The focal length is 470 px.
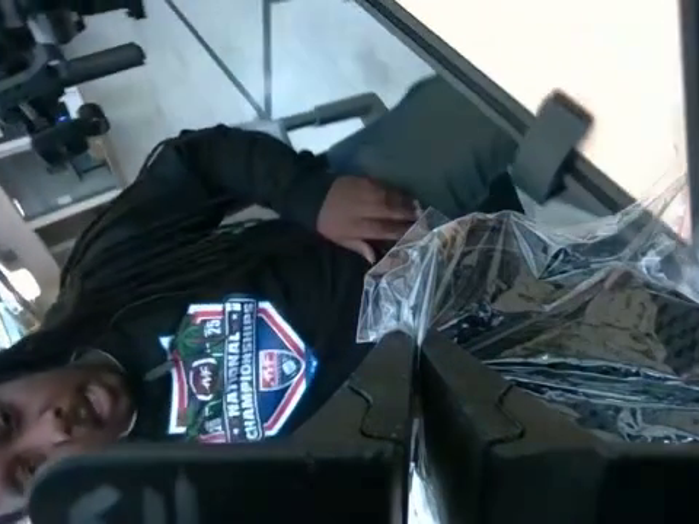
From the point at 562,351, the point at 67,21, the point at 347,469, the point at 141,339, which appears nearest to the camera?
the point at 347,469

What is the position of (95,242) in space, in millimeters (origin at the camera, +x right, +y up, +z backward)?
(-278, 21, -523)

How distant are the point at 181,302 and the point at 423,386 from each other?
1.445ft

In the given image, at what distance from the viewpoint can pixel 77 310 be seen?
0.482 meters

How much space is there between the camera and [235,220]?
1.827 feet

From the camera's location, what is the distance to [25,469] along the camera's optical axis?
1.321 feet

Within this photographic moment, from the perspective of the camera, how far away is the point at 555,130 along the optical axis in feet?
0.765

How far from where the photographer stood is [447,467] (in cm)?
7.5

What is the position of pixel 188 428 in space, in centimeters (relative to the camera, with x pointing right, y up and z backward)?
(-14.9, -15.5, -44.0)

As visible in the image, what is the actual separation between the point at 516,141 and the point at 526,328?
0.165 metres

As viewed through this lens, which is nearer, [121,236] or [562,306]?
[562,306]

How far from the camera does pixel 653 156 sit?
0.206 meters

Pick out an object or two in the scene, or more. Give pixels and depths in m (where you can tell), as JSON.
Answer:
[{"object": "crinkled silvery sachet", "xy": [580, 304], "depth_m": 0.134}, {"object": "dark shirt", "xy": [223, 350]}]

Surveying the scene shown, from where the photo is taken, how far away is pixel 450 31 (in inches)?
10.56

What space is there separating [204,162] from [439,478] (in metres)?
0.530

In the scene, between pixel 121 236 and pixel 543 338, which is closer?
pixel 543 338

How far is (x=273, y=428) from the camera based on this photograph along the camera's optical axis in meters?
0.443

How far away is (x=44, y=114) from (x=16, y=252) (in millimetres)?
3213
